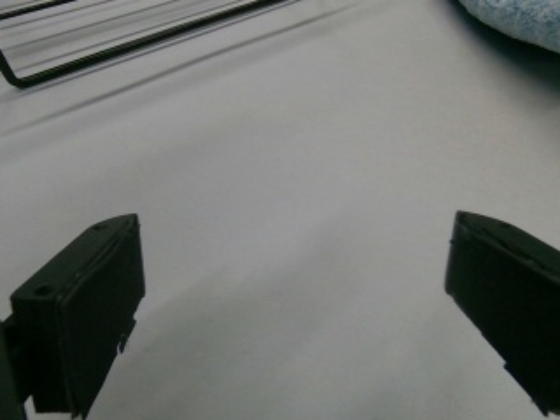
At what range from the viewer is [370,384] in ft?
0.399

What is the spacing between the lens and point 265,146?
0.565ft

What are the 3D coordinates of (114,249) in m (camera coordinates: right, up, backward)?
(-0.034, -0.008, -0.077)

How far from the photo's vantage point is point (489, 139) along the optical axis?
0.197 meters

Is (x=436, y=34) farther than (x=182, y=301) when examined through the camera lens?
Yes

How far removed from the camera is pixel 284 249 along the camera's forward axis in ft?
0.472

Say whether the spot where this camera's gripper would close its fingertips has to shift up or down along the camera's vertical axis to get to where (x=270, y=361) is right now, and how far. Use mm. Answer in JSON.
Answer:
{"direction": "down", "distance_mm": 41}

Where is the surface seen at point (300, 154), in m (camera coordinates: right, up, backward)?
(0.009, 0.025, -0.172)

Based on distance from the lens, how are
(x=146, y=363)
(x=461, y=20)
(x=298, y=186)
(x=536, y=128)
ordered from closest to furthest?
(x=146, y=363) < (x=298, y=186) < (x=536, y=128) < (x=461, y=20)

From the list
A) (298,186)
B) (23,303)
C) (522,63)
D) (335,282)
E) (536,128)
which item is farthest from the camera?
(522,63)

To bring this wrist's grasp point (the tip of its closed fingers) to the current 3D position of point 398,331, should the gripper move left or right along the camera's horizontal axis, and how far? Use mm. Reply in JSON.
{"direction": "right", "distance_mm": 38}

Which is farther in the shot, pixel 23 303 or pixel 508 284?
pixel 508 284

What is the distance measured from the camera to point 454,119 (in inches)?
7.95

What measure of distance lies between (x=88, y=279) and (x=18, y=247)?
8.5 cm

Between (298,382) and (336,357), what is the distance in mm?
15

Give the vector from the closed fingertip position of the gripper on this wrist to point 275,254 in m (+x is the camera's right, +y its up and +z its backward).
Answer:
(-0.004, -0.009, -0.028)

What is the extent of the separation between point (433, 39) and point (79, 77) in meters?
0.209

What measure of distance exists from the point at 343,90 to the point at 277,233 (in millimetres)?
97

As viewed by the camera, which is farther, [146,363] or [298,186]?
[298,186]

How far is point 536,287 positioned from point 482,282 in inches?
0.54

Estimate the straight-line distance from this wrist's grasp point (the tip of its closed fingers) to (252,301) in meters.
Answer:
0.032

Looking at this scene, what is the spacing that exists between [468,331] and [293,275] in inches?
2.53

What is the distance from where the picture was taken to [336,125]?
0.187 metres

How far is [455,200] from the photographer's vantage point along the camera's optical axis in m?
0.171

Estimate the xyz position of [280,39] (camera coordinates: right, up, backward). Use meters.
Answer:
(0.000, 0.099, -0.220)

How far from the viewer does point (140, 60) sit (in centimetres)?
19.3

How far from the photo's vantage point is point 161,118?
17.2cm
